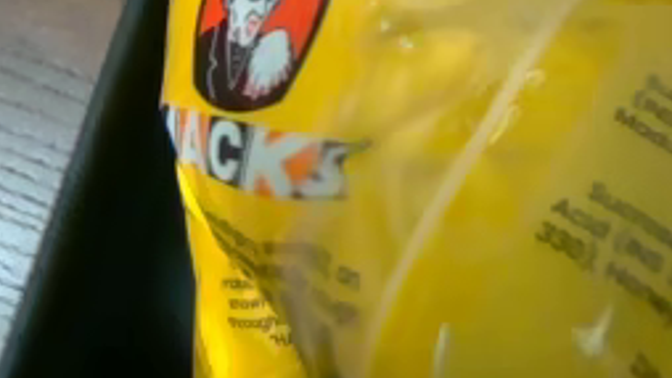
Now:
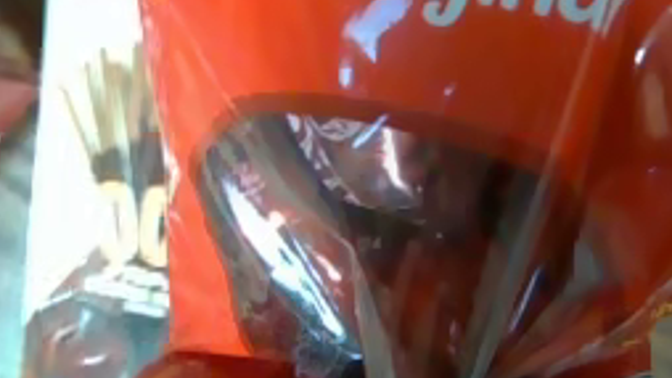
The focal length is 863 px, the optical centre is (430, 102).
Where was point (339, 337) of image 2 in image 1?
moved
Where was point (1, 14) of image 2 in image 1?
out of view
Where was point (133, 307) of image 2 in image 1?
out of view
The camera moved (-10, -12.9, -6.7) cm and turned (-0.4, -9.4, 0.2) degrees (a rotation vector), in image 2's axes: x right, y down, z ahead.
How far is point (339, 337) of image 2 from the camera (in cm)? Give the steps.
In image 1: it moved, so can't triangulate
Depth ≈ 8.6 cm
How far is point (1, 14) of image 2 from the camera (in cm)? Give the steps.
In image 1: out of view, so can't triangulate
Depth ≈ 24.5 cm
